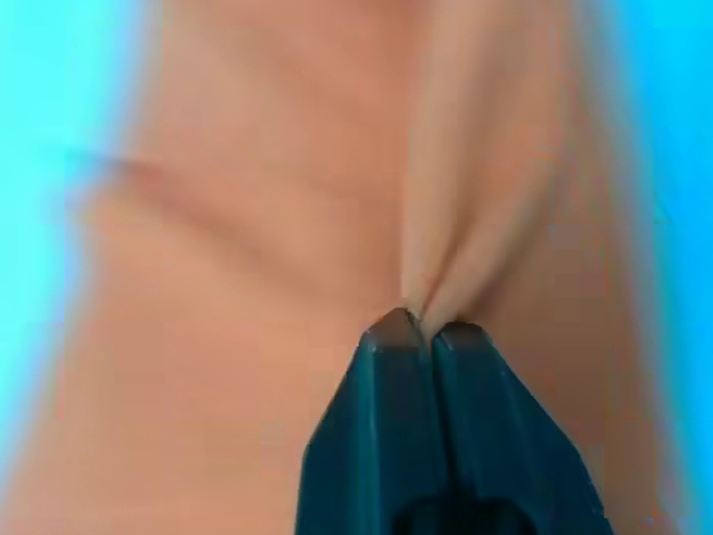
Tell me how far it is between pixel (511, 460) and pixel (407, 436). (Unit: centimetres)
1.1 cm or so.

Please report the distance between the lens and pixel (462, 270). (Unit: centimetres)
I'd estimate 9.3 cm.

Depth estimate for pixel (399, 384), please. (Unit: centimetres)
It's 7.2 cm away.

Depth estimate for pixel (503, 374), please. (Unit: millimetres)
Roughly 73 mm from the viewpoint.

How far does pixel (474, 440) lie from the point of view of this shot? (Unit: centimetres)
Its depth is about 6.4 cm.

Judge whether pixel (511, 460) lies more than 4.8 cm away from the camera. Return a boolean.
True

